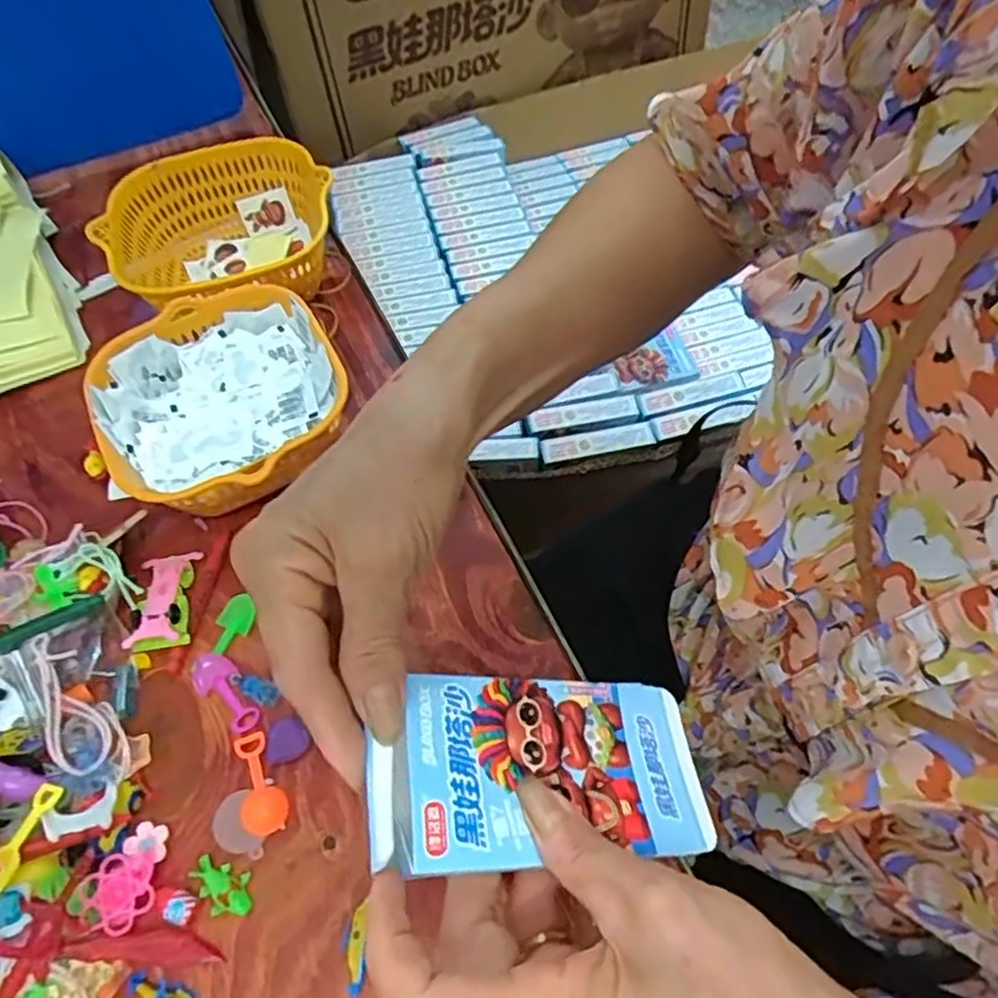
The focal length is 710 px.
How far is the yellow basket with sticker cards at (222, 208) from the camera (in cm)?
50.8
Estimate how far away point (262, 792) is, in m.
0.35
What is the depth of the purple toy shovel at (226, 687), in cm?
37.0
